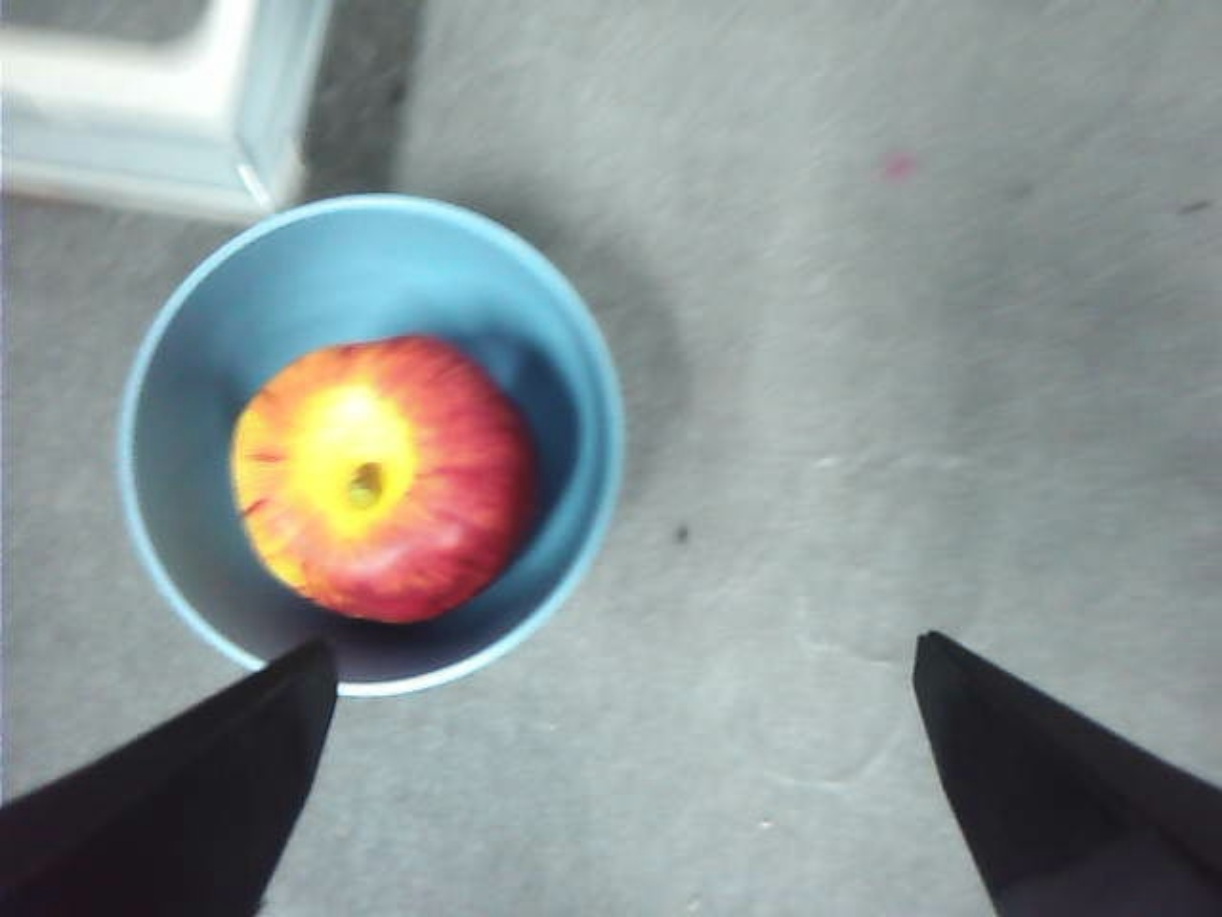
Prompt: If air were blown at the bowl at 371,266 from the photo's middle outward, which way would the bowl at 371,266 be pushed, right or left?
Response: Left.

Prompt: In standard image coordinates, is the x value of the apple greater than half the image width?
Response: No.

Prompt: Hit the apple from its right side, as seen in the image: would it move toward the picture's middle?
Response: No.

